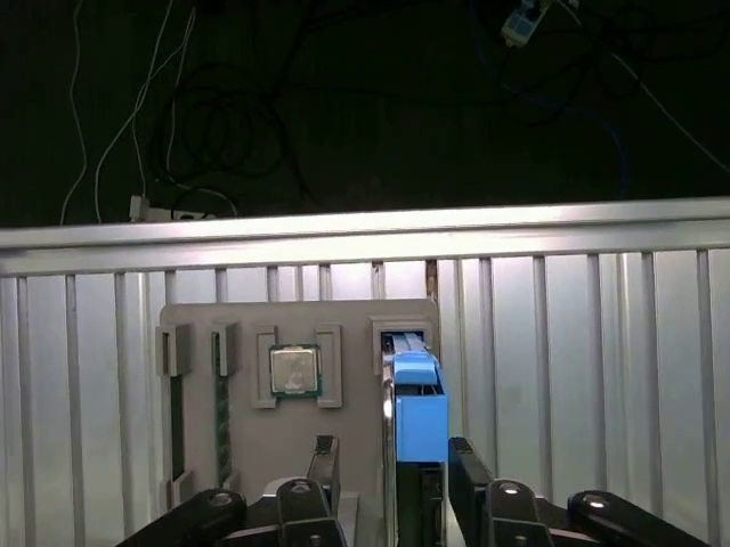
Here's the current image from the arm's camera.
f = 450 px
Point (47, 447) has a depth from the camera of 349 mm.
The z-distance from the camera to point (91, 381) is 348 mm.
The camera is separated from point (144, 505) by 346 mm.
